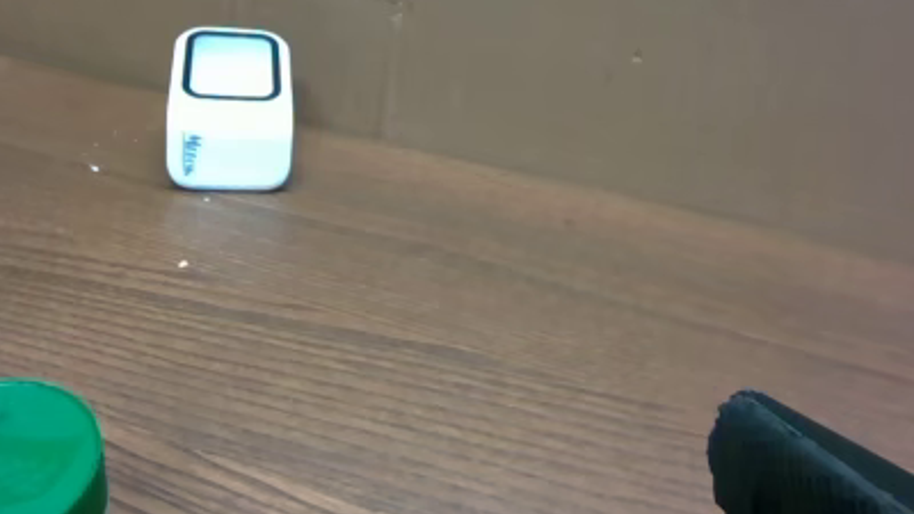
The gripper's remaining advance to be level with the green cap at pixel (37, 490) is eight centimetres.
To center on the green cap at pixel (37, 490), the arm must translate left.
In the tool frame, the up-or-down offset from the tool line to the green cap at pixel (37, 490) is ten centimetres down.
